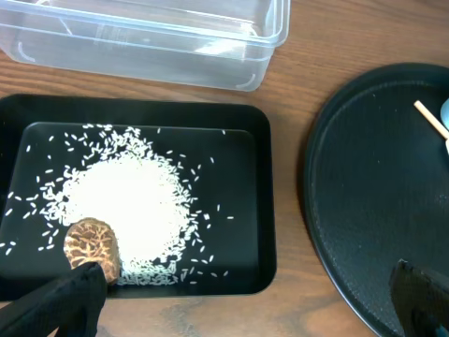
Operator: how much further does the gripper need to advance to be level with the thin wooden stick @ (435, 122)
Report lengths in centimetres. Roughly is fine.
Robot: 30 cm.
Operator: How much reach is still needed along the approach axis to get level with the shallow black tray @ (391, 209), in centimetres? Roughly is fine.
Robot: 22 cm.
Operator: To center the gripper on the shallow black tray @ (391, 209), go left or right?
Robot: Right.
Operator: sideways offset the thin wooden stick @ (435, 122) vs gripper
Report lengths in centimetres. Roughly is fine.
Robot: Right: 24 cm.
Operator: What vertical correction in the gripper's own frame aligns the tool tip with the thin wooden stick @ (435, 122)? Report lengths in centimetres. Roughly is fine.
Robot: Down: 4 cm.
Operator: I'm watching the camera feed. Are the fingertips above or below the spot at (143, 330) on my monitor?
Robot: Above.
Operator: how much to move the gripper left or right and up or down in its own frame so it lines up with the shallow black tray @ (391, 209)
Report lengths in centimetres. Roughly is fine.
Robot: Right: 16 cm, down: 12 cm.
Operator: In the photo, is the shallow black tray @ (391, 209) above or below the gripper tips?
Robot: Above.
